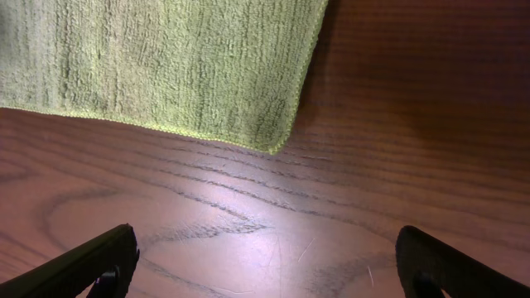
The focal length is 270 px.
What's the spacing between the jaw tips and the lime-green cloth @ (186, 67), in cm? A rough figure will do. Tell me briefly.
11 cm, roughly.
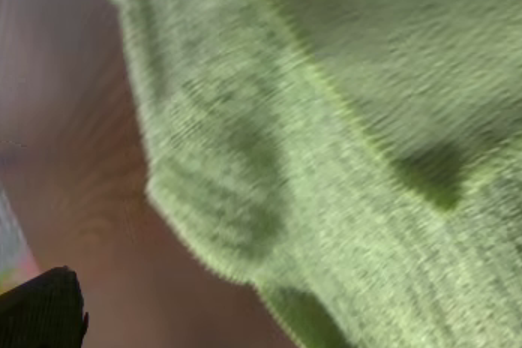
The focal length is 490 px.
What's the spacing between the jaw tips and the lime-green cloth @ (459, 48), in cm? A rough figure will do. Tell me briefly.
7 cm, roughly.
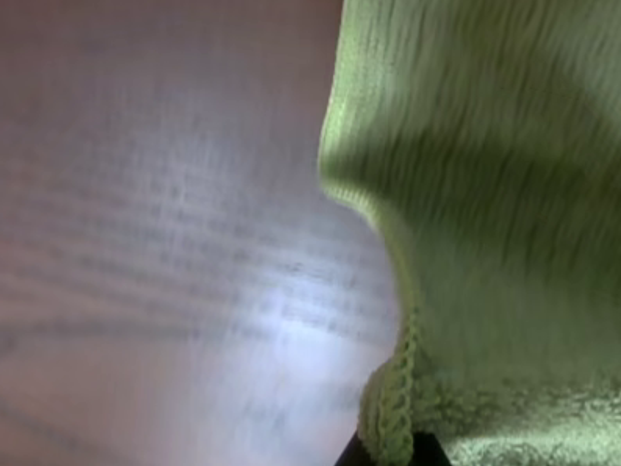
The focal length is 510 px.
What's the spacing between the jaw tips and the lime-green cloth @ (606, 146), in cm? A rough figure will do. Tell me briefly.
9 cm, roughly.
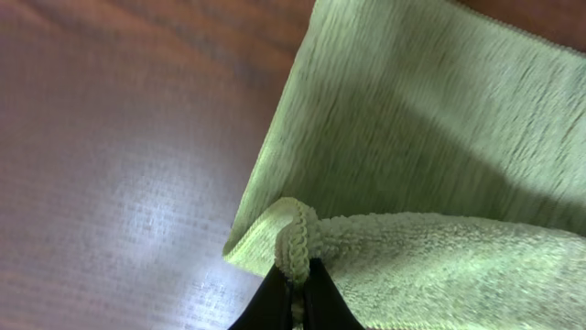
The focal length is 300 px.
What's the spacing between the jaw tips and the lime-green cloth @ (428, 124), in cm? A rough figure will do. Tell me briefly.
9 cm, roughly.
